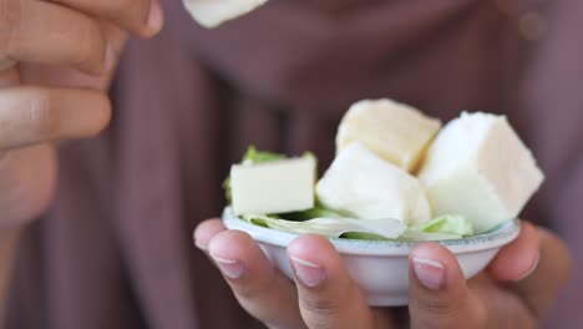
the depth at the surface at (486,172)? About 33cm from the camera.
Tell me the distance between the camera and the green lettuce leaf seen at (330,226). Somewhere near 30cm.
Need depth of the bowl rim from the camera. I'd say 29cm.
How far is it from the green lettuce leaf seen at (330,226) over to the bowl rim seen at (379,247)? Somewhere around 2cm.
